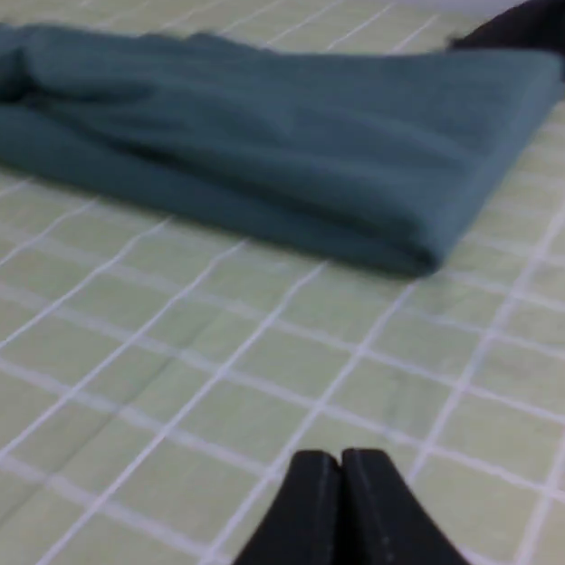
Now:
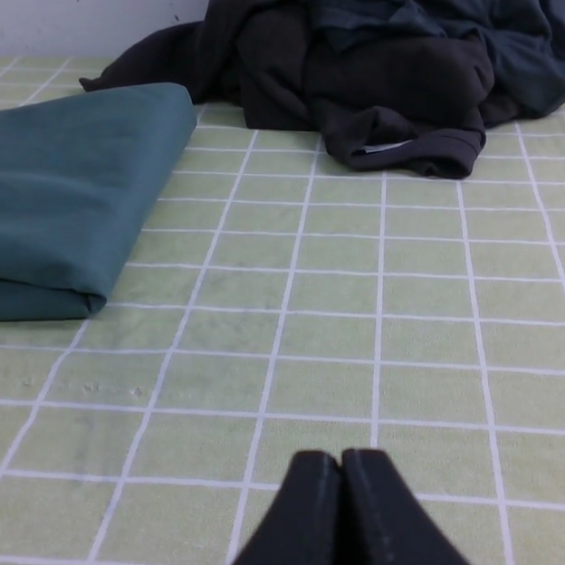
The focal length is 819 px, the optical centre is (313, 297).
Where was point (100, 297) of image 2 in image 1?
[434, 262]
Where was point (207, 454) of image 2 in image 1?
[512, 448]
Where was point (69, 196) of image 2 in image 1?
[425, 156]
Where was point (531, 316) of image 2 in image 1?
out of view
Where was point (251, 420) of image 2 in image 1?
[562, 426]
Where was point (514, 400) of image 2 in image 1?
out of view
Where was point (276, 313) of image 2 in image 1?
out of view
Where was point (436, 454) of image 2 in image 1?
out of view
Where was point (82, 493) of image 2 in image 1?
[387, 448]
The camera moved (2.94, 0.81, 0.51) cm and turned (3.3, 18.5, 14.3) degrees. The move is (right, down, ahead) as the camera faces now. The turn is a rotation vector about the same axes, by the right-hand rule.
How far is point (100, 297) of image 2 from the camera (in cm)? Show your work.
In image 1: (434, 262)
Lens distortion: small
Corrected for the turn = (434, 262) rotated by (-3.3, -18.5, -14.3) degrees = (163, 313)
Parallax in x = 163 - 100 = 63 px
Pixels from centre = 163 - 313 = -150 px
Depth = (focal length * move right - pixels from centre * move ahead) / parallax = (819 * 2.94 - (-150) * 0.51) / 63 = (2407.86 - (-76.5)) / 63 = 2484.36 / 63 = 39.4 cm
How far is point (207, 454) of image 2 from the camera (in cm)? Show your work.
In image 1: (512, 448)
Lens distortion: small
Corrected for the turn = (512, 448) rotated by (-3.3, -18.5, -14.3) degrees = (283, 471)
Parallax in x = 283 - 207 = 76 px
Pixels from centre = 283 - 313 = -30 px
Depth = (focal length * move right - pixels from centre * move ahead) / parallax = (819 * 2.94 - (-30) * 0.51) / 76 = (2407.86 - (-15.3)) / 76 = 2423.16 / 76 = 31.9 cm
